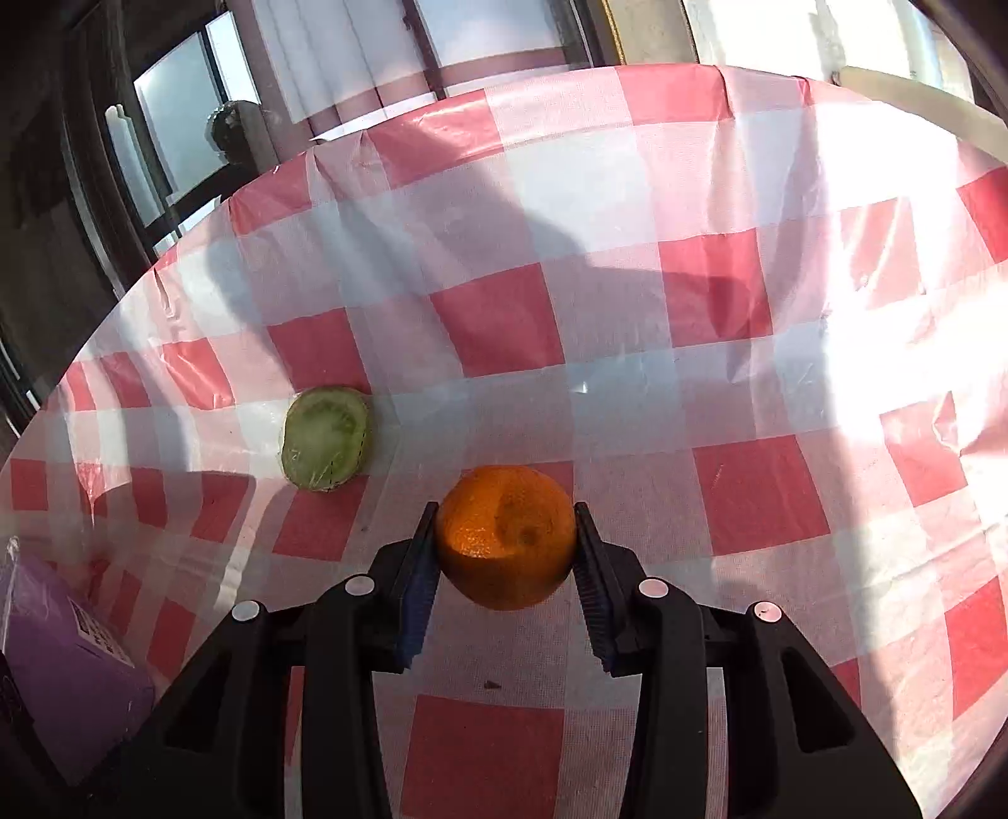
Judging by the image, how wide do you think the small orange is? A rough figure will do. 37 millimeters
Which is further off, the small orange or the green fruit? The green fruit
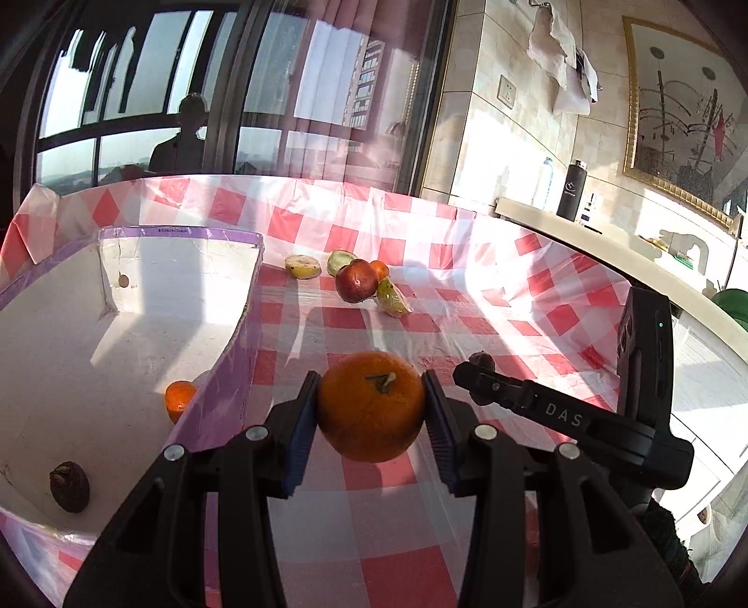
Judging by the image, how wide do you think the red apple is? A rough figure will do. 62 millimeters
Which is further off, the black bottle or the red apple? The black bottle
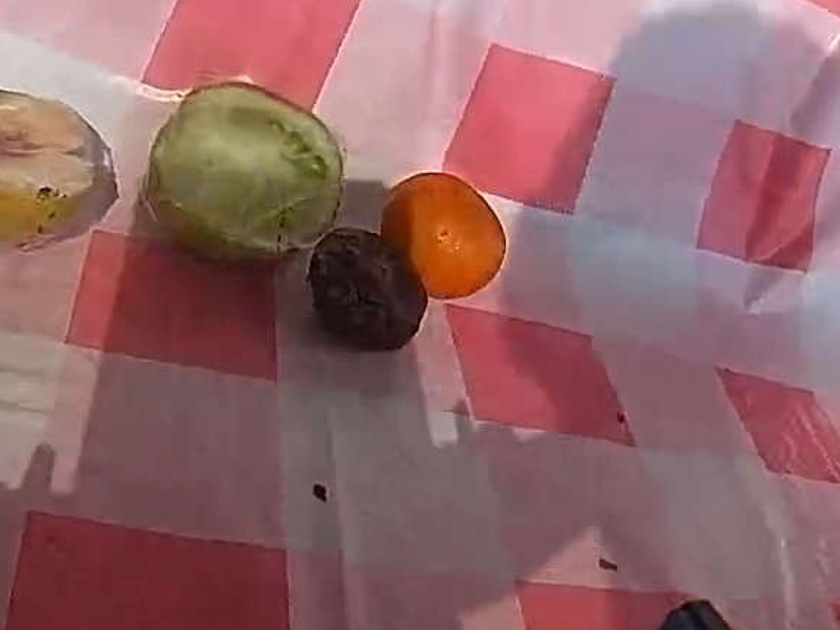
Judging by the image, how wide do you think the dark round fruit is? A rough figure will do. 37 millimeters
